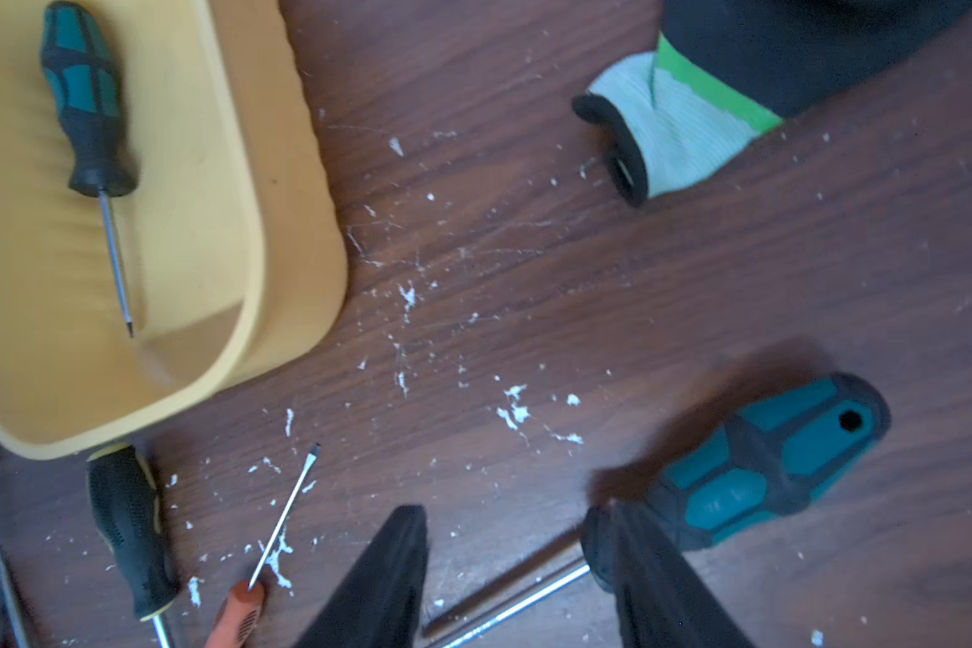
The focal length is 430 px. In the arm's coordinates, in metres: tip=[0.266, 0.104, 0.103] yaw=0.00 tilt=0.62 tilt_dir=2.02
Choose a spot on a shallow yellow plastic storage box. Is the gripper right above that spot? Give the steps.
Shallow yellow plastic storage box: pixel (233, 246)
Going straight down, the gripper lands at: (577, 437)
Error right in the image ≈ -0.186 m
Error up in the image ≈ 0.082 m
Image right, in the arm's axes = (cos(yaw), sin(yaw)) = (cos(0.00), sin(0.00)) = (1.000, 0.000)
Image up, in the arm's axes = (-sin(yaw), cos(yaw)) = (0.000, 1.000)
Move = error right · image right + error up · image up = -0.186 · (1.000, 0.000) + 0.082 · (0.000, 1.000) = (-0.186, 0.082) m
New position = tip + move = (0.266, 0.104) + (-0.186, 0.082) = (0.080, 0.186) m
Length of the move = √((-0.186)² + 0.082²) = 0.203 m
Lined up (within 0.02 m)? 0.203 ≥ 0.02, so no
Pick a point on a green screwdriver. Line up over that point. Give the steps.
Green screwdriver: pixel (76, 56)
Going straight down, the gripper lands at: (577, 437)
Error right in the image ≈ -0.258 m
Error up in the image ≈ 0.174 m
Image right, in the arm's axes = (cos(yaw), sin(yaw)) = (cos(0.00), sin(0.00)) = (1.000, 0.000)
Image up, in the arm's axes = (-sin(yaw), cos(yaw)) = (0.000, 1.000)
Move = error right · image right + error up · image up = -0.258 · (1.000, 0.000) + 0.174 · (0.000, 1.000) = (-0.258, 0.174) m
New position = tip + move = (0.266, 0.104) + (-0.258, 0.174) = (0.008, 0.278) m
Length of the move = √((-0.258)² + 0.174²) = 0.311 m
Lined up already (within 0.02 m)? 0.311 ≥ 0.02, so no
